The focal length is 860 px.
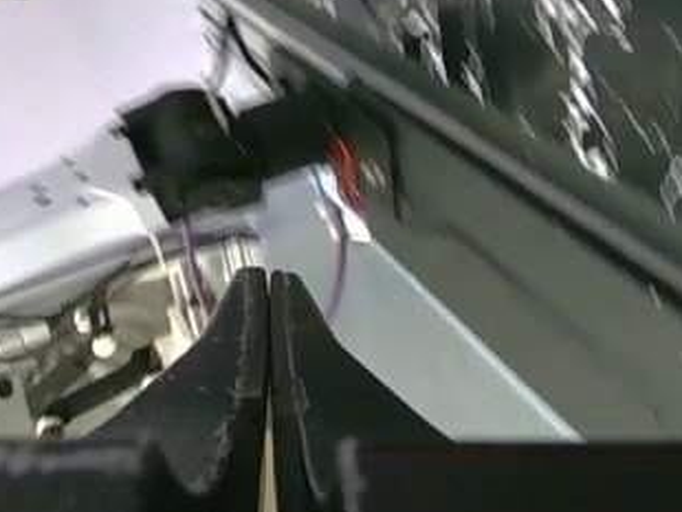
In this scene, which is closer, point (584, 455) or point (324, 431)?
point (584, 455)

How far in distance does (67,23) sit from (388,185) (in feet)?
1.42

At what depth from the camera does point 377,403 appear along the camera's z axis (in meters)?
0.09

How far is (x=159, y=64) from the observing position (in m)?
0.89

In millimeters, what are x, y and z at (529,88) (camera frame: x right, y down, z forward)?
(87, -79, 403)

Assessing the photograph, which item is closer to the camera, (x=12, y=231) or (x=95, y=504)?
(x=95, y=504)

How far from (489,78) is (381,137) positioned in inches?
5.51

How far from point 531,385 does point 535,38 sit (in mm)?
206

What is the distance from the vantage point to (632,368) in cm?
40.7

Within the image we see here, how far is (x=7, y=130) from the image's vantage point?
853mm

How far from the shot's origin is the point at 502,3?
0.40 m

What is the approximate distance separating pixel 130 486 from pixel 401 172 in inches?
20.71

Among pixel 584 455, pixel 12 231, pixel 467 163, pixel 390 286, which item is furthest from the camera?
pixel 390 286

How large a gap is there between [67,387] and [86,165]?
108.8 centimetres

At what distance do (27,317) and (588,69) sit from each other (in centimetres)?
73.7

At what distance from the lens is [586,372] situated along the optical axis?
0.44 m

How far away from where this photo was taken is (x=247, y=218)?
97.6 centimetres

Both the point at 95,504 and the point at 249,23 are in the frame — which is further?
the point at 249,23

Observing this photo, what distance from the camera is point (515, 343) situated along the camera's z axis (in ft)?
1.65

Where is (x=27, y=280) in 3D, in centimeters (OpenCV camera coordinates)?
(-21.3, 1.6, 57.4)

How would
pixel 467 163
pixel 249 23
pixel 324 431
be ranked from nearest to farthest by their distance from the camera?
pixel 324 431, pixel 467 163, pixel 249 23

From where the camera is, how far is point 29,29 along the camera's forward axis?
0.81 metres

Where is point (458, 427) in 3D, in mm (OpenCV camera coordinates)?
(11, 16, 83)
